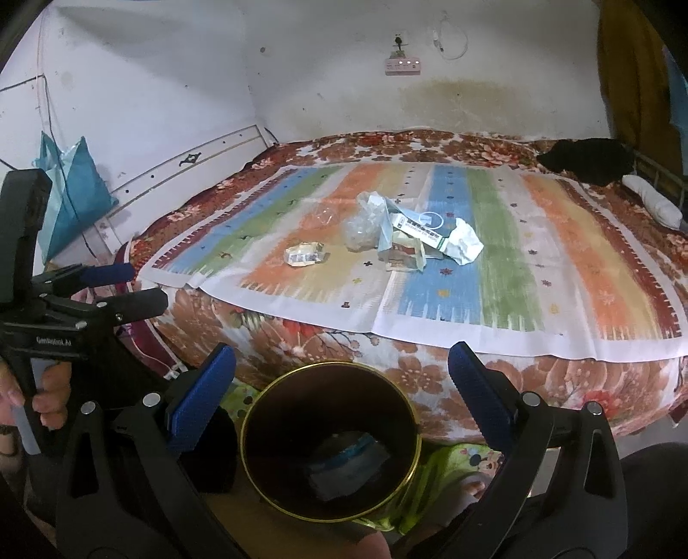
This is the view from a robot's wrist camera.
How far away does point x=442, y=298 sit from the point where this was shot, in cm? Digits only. 37.9
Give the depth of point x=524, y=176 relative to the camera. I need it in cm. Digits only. 77.6
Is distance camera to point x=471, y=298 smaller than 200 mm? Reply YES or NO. NO
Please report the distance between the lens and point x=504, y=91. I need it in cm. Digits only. 89.6
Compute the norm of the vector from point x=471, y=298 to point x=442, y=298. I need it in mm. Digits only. 47
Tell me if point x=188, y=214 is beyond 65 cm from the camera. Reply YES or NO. YES
